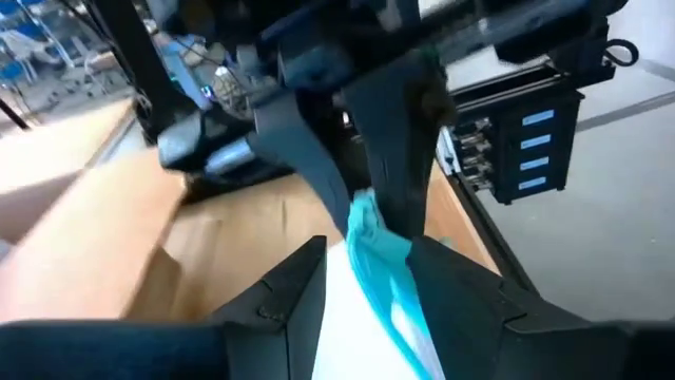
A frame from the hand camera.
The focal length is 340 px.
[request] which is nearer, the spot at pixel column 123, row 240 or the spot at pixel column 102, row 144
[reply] The spot at pixel column 123, row 240.
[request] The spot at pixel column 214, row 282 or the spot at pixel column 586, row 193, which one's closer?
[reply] The spot at pixel column 214, row 282.
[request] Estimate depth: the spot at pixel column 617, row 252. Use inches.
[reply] 41.0 inches.
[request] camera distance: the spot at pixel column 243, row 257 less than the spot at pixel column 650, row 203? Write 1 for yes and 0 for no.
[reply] 1
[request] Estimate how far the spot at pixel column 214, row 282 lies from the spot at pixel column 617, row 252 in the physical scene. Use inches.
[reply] 46.7 inches.
